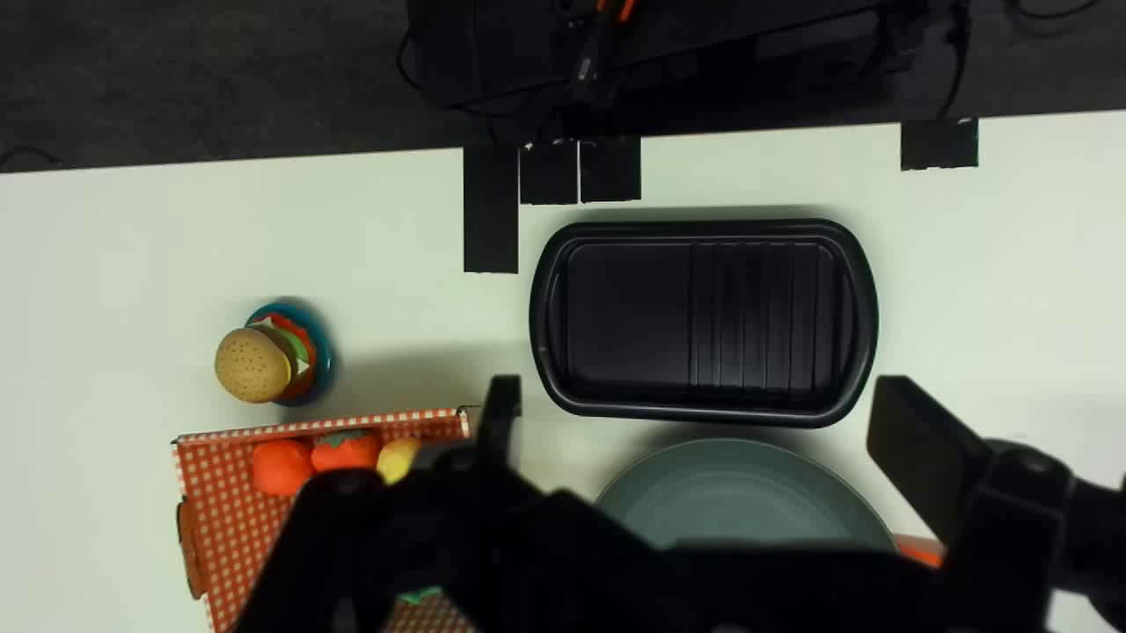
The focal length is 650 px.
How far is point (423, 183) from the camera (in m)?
0.561
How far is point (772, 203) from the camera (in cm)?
49.3
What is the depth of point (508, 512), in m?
0.095
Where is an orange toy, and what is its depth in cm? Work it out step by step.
Pixel: (283, 464)
Edge pixels: (252, 467), (312, 467)
Apparent size = 312 − 252 = 60 px
Actual size ≈ 5.4 cm
Depth = focal length × actual size ÷ apparent size = 650 × 5.4 ÷ 60 = 58.5 cm
